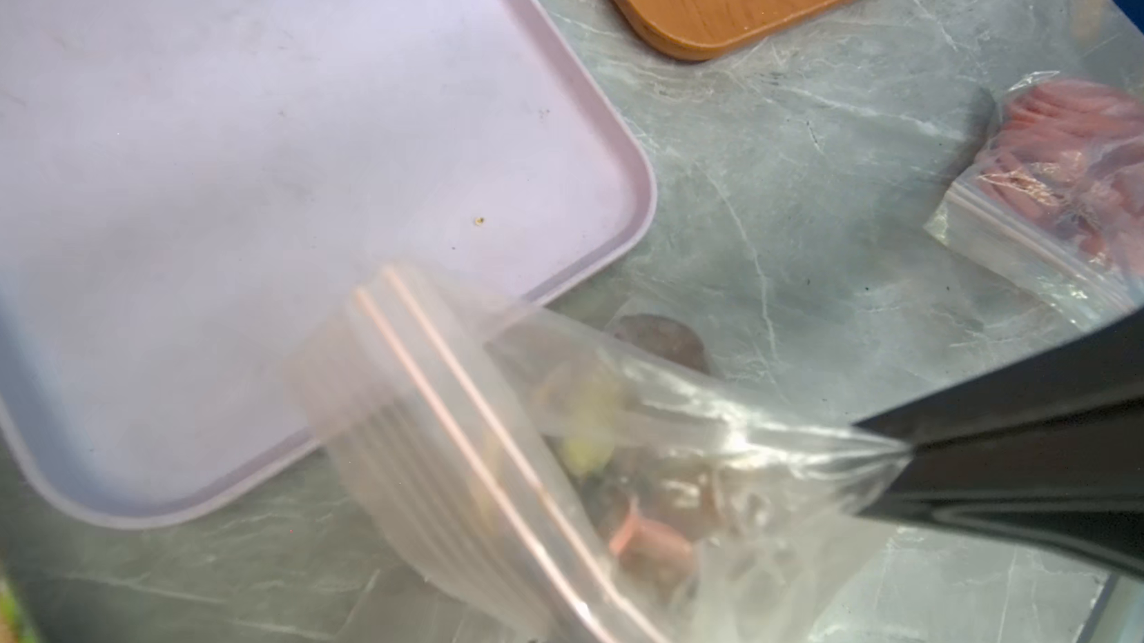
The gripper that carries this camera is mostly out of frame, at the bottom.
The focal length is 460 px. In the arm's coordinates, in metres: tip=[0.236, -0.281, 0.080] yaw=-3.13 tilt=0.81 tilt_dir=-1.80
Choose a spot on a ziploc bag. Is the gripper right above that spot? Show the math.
Ziploc bag: pixel (1087, 196)
Going straight down, the gripper lands at: (532, 593)
Error right in the picture ≈ 0.253 m
Error up in the picture ≈ 0.157 m
Picture right, in the arm's axes = (cos(yaw), sin(yaw)) = (cos(-3.13), sin(-3.13)) = (-1.000, -0.012)
Picture up, in the arm's axes = (-sin(yaw), cos(yaw)) = (0.012, -1.000)
Move = error right × picture right + error up × picture up = 0.253 × (-1.000, -0.012) + 0.157 × (0.012, -1.000) = (-0.251, -0.160) m
Goal = tip + move = (0.236, -0.281) + (-0.251, -0.160) = (-0.015, -0.441) m
Length of the move = √((-0.251)² + (-0.160)²) = 0.298 m
Lined up (within 0.02 m)? 0.298 ≥ 0.02, so no
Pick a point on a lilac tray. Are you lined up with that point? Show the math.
Lilac tray: pixel (208, 133)
Going straight down, the gripper lands at: (532, 593)
Error right in the picture ≈ -0.122 m
Error up in the picture ≈ 0.147 m
Picture right, in the arm's axes = (cos(yaw), sin(yaw)) = (cos(-3.13), sin(-3.13)) = (-1.000, -0.012)
Picture up, in the arm's axes = (-sin(yaw), cos(yaw)) = (0.012, -1.000)
Move = error right × picture right + error up × picture up = -0.122 × (-1.000, -0.012) + 0.147 × (0.012, -1.000) = (0.124, -0.146) m
Goal = tip + move = (0.236, -0.281) + (0.124, -0.146) = (0.360, -0.427) m
Length of the move = √(0.124² + (-0.146)²) = 0.192 m
Lined up (within 0.02 m)? 0.192 ≥ 0.02, so no
